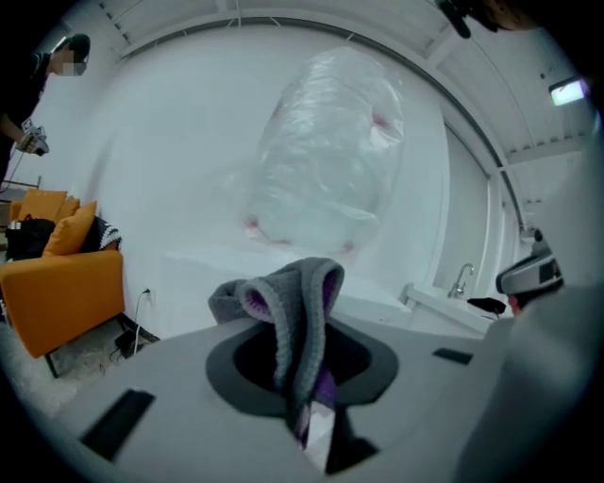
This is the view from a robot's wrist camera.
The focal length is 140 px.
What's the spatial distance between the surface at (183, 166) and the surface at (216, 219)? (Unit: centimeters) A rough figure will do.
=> about 32 cm
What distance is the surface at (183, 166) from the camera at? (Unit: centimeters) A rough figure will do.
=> about 50 cm
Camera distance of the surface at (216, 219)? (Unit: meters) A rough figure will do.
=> about 0.53 m
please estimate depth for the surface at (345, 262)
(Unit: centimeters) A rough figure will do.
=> about 59 cm
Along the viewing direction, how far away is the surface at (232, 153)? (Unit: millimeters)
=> about 526 mm
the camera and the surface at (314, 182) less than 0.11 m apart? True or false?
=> false
